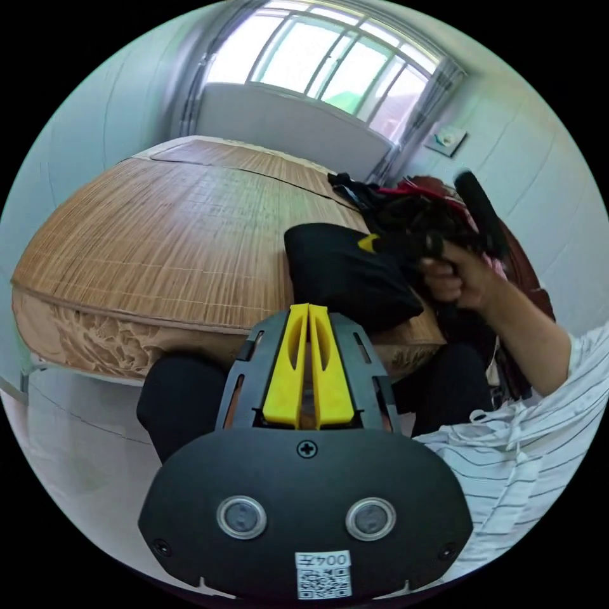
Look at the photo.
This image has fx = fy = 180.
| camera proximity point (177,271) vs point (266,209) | point (177,271) |
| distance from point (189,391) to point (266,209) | 53.8 cm |
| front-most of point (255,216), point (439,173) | point (255,216) |
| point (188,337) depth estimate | 23.6 cm |
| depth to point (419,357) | 48.6 cm |
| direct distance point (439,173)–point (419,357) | 239.7 cm |
